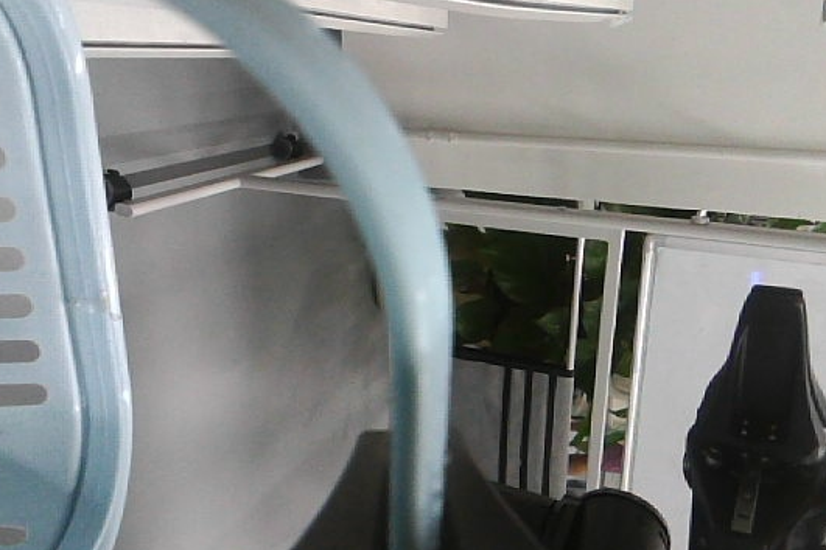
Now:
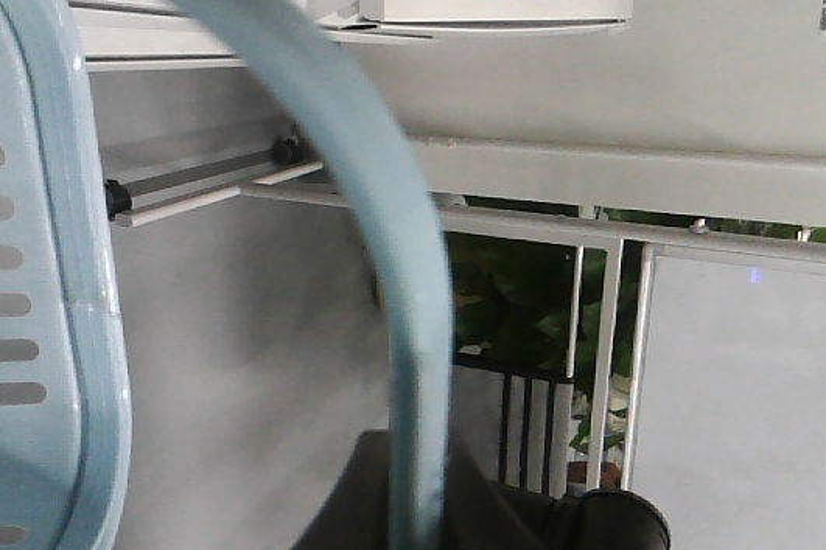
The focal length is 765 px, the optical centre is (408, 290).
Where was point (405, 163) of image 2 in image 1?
moved
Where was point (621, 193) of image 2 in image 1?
[622, 188]
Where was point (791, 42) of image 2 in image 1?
[792, 36]
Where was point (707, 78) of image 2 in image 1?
[708, 72]
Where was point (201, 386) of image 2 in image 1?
[199, 381]
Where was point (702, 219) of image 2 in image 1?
[703, 211]
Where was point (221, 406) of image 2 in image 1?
[219, 402]
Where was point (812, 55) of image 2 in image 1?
[814, 48]
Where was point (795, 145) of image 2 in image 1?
[797, 139]
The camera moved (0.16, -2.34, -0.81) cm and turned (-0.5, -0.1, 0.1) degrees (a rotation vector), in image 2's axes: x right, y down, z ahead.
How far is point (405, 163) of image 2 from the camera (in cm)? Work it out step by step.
Same point in image 1: it moved, so can't triangulate
Depth by eye ≈ 7.8 cm
